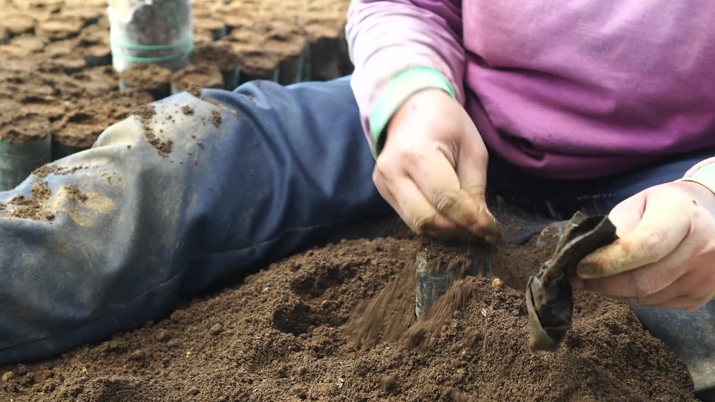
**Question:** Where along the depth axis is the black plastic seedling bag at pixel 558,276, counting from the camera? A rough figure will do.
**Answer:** 37 in

